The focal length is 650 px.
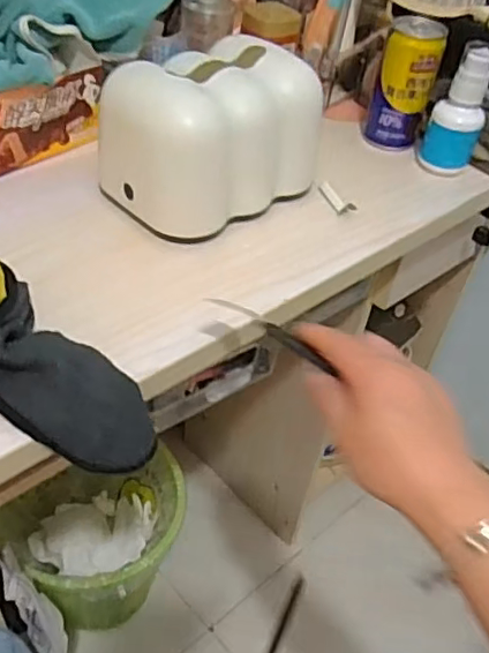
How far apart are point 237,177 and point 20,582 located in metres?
0.428

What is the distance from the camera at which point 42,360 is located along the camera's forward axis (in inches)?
15.96

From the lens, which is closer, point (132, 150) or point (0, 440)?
point (0, 440)

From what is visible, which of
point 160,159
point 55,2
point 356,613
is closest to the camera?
point 160,159

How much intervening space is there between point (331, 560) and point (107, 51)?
85.4cm

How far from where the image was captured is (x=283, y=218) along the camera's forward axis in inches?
23.87

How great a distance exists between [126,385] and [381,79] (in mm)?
442

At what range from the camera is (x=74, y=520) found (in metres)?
1.001

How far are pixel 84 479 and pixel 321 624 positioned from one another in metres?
0.467

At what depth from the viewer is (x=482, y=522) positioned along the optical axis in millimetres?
309

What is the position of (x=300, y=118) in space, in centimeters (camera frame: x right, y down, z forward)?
(4.7, -17.5, 57.1)

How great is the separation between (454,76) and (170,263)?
1.114 ft

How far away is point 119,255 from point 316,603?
31.05 inches

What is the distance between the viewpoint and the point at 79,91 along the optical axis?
0.637m

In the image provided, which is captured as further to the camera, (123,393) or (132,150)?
(132,150)

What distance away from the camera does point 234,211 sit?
573mm

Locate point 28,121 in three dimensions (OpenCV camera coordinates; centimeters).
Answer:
(-20.0, -18.7, 60.6)

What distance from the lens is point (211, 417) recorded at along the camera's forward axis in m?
1.200

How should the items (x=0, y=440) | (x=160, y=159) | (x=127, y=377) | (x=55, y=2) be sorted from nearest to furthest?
(x=0, y=440) → (x=127, y=377) → (x=160, y=159) → (x=55, y=2)

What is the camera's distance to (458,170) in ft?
2.290

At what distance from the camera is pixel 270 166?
1.881 ft

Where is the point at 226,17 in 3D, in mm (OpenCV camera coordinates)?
(-19, -311, 685)

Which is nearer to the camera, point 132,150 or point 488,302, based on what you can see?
point 132,150
